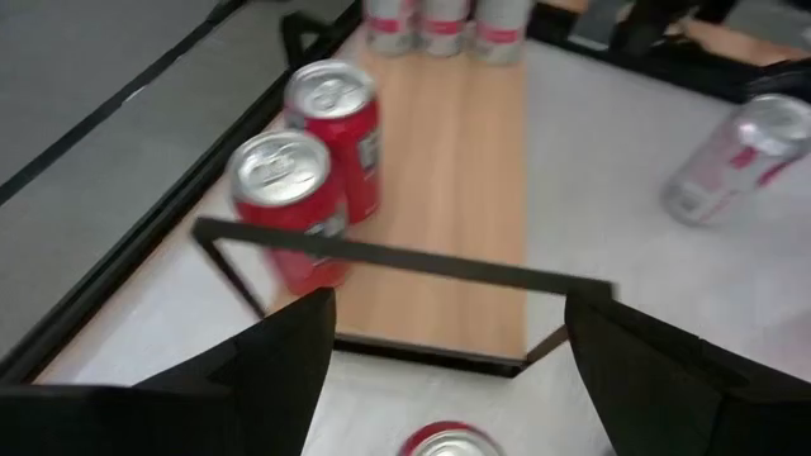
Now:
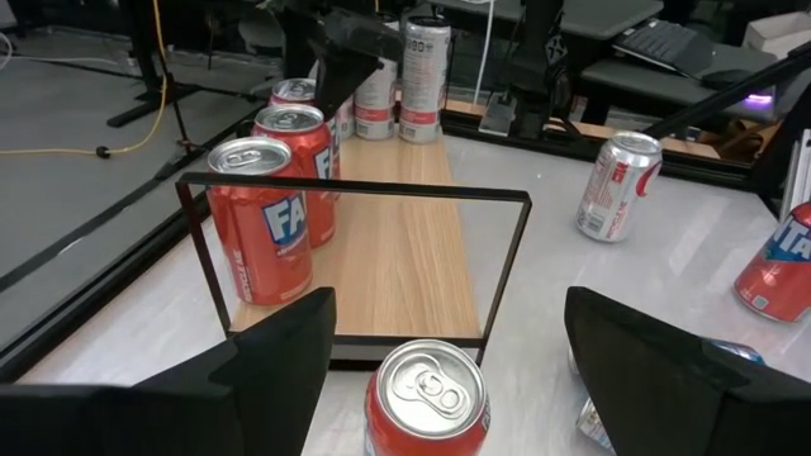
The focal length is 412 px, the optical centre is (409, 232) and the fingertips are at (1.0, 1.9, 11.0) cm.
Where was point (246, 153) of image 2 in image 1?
[276, 160]
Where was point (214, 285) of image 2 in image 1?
[236, 277]
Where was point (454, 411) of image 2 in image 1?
out of view
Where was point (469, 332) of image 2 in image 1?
[513, 353]
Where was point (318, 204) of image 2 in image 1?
[362, 187]
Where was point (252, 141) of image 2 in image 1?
[283, 135]
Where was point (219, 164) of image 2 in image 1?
[247, 179]
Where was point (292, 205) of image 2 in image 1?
[326, 224]
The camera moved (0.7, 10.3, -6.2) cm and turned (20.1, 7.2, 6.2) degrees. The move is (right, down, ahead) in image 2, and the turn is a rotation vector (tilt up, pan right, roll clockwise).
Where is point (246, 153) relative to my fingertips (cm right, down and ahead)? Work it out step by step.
Same point in image 1: (276, 160)
Lens distortion: small
Corrected for the turn = (276, 160) rotated by (-20.1, -7.2, -6.2) degrees = (215, 325)
Disparity in y = 325 − 153 = 172 px
Pixels from centre = 325 − 232 = 93 px
Depth = (focal length × move down − pixels from centre × move ahead) / disparity = (412 × 10.3 − 93 × (-6.2)) / 172 = (4243.6 − (-576.6)) / 172 = 4820.2 / 172 = 28.0 cm
Right of the camera = (x − centre x) × depth / focal length = (246 − 409) × 28.0 / 412 = -11.1 cm
Down from the camera = (y − centre y) × depth / focal length = (153 − 232) × 28.0 / 412 = -5.4 cm
From the fingertips = (right, down, depth) − fingertips = (-11.1, -5.4, 28.0) − (1.0, 1.9, 11.0) = (-12.1, -7.3, 17.0) cm
Would the fingertips close on that exact spot? no
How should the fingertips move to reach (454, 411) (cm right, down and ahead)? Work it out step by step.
Same point in image 1: out of view, so can't triangulate
Depth ≈ 19.4 cm
Right of the camera = (x − centre x) × depth / focal length = (454 − 409) × 19.4 / 412 = 2.1 cm
Down from the camera = (y − centre y) × depth / focal length = (411 − 232) × 19.4 / 412 = 8.4 cm
From the fingertips = (right, down, depth) − fingertips = (2.1, 8.4, 19.4) − (1.0, 1.9, 11.0) = (1.1, 6.5, 8.4) cm
Would the fingertips close on that exact spot? no
